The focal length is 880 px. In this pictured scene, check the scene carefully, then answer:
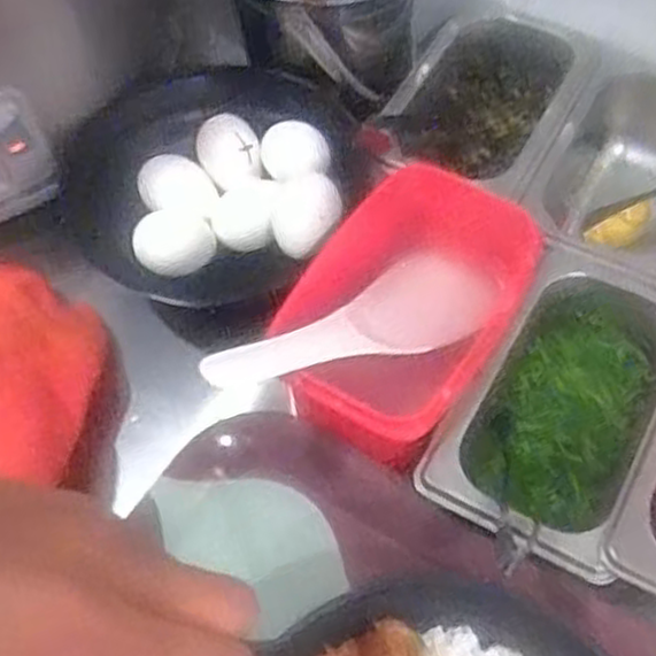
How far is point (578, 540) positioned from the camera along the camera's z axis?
0.413 m

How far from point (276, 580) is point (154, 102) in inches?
12.12

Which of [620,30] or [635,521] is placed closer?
[635,521]

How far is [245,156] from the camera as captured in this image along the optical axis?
55.9 cm

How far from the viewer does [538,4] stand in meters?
0.606

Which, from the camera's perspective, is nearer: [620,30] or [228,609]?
[228,609]

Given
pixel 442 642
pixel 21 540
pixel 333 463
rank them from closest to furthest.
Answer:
pixel 21 540
pixel 442 642
pixel 333 463

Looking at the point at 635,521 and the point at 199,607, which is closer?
the point at 199,607

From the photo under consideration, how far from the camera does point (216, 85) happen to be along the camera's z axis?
57.6 cm

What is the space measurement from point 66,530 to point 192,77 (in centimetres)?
41.1

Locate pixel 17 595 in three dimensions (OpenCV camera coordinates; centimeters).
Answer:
(-6.9, 6.0, 19.8)

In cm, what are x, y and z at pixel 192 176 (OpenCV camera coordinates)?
(-8.4, -9.4, 55.1)

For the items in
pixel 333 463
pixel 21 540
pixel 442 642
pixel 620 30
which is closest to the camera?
pixel 21 540

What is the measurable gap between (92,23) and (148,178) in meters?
0.132

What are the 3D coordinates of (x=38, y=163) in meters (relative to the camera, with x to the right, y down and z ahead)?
(-0.177, -0.100, 0.547)

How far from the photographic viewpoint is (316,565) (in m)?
0.457

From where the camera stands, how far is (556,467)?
0.475 meters

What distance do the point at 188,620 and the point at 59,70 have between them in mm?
516

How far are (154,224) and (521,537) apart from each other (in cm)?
28.8

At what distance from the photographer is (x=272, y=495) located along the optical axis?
1.518ft

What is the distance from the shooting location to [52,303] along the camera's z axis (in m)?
0.521

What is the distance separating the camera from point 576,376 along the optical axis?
0.498 m

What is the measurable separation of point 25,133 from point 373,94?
0.216m
